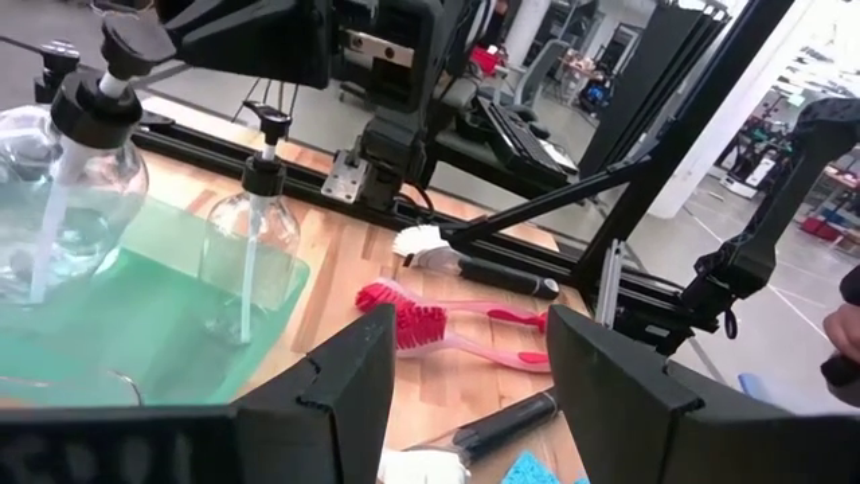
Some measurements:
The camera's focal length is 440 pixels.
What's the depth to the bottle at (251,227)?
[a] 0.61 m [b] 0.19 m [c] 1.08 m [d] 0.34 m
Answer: [d] 0.34 m
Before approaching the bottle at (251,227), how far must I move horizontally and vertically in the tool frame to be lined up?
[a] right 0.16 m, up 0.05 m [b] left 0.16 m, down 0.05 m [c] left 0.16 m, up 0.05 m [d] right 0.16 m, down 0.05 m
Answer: [b] left 0.16 m, down 0.05 m
